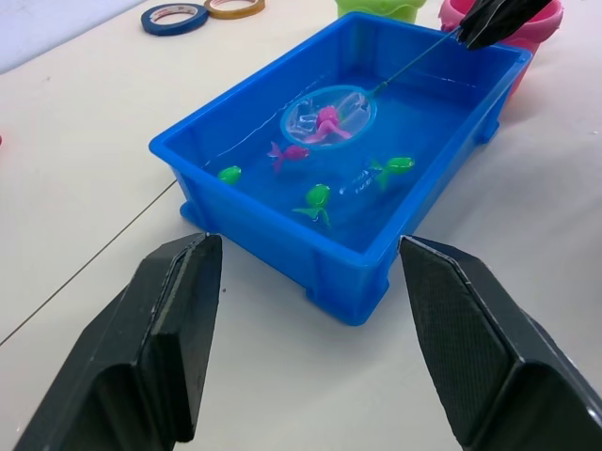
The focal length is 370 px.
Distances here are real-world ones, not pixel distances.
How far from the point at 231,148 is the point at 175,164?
0.069 metres

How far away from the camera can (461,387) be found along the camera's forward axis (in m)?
0.067

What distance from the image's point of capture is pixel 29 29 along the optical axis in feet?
1.693

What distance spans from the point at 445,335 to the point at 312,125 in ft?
0.811

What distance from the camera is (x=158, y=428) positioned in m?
0.061

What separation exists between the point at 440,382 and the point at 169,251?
0.062 m

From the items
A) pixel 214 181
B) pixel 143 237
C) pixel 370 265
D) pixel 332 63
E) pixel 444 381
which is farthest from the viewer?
pixel 332 63

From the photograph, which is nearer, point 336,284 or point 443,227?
point 336,284

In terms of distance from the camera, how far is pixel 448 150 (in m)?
0.211

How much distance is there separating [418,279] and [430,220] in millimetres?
185

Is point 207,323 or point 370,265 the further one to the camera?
point 370,265

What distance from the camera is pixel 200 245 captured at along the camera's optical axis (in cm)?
8.0

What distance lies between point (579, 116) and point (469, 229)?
0.646 ft

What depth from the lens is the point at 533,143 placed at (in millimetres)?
317

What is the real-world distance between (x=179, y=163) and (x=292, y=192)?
3.42 inches

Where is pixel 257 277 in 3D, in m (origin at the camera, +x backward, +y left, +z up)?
(-0.240, 0.026, -0.034)

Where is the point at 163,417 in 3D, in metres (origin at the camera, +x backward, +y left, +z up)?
(-0.061, 0.022, -0.032)

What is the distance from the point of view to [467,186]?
282 mm

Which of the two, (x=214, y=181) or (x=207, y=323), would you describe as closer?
(x=207, y=323)

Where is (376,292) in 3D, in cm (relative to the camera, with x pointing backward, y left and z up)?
(-21.3, -4.5, -3.9)

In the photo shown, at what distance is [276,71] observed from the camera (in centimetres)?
28.5

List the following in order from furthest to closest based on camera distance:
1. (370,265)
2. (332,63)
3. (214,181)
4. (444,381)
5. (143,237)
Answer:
(332,63) > (143,237) > (214,181) > (370,265) > (444,381)

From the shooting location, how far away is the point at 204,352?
77mm
